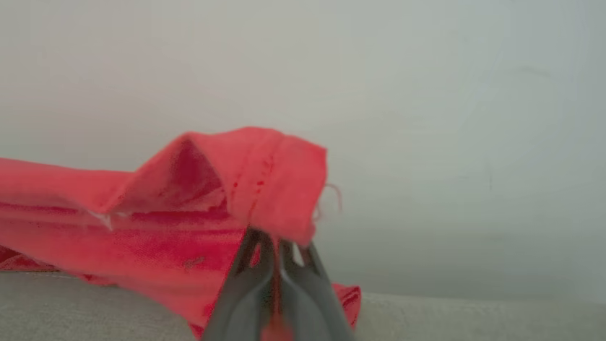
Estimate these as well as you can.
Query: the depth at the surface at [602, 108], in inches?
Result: 11.1
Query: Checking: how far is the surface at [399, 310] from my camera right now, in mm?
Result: 228
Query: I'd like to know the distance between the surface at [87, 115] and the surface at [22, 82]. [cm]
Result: 5.9
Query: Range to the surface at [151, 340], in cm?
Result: 19.8
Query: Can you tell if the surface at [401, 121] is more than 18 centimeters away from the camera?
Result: Yes
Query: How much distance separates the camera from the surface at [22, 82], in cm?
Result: 28.7
